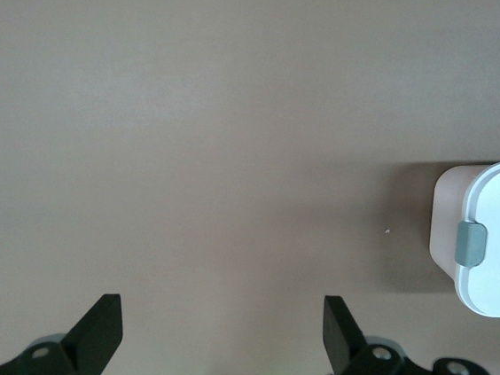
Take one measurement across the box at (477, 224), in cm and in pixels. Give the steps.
Physical span ≈ 21.9 cm
Opposite edges: (477, 166), (477, 312)
Apparent span = 312 − 166 = 146 px
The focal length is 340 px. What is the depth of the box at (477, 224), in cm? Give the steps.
Depth = focal length × physical span / apparent span = 340 × 21.9 / 146 = 51.0 cm
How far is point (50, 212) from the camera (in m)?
0.649
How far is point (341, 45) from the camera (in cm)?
59.1
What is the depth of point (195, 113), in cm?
61.4
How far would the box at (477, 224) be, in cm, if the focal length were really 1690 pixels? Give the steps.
Depth = focal length × physical span / apparent span = 1690 × 21.9 / 146 = 253.5 cm
